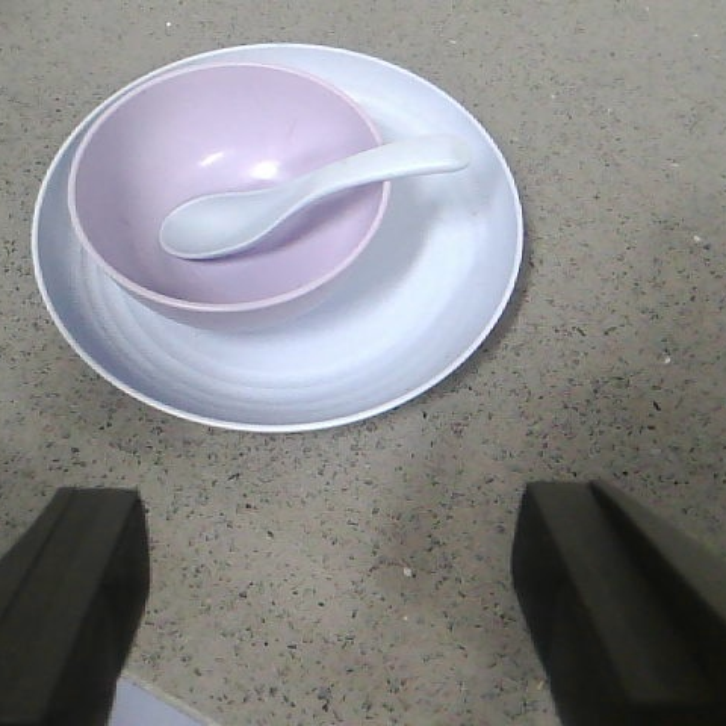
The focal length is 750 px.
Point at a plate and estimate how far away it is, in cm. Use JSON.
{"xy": [416, 303], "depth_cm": 35.1}
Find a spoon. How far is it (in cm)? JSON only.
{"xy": [215, 226], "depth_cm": 36.4}
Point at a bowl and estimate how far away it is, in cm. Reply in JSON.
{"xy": [232, 127], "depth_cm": 36.8}
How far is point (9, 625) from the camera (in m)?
0.079
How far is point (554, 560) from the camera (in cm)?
9.8
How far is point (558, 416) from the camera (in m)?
0.329
